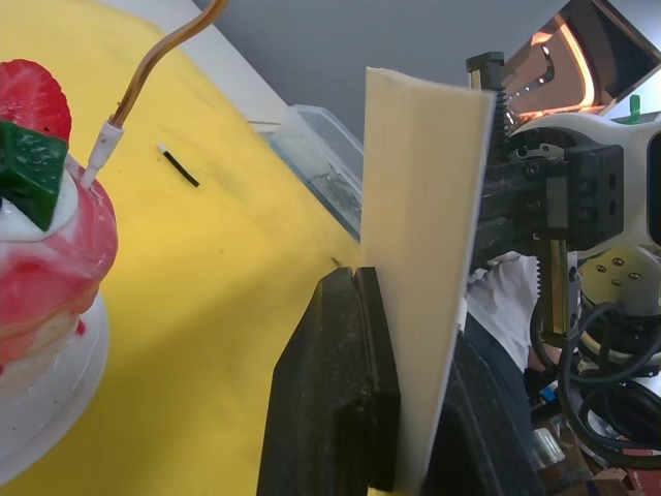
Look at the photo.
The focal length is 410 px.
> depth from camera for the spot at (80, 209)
About 12.2 cm.
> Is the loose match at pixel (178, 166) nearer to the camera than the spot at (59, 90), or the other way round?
the spot at (59, 90)
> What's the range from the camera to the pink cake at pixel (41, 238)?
Close to 10.7 cm.
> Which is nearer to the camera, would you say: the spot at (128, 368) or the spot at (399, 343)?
The nearer one is the spot at (399, 343).
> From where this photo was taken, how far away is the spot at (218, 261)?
25.4 cm from the camera.
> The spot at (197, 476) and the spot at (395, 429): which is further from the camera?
the spot at (197, 476)
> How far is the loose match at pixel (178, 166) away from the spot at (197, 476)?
20.7 cm
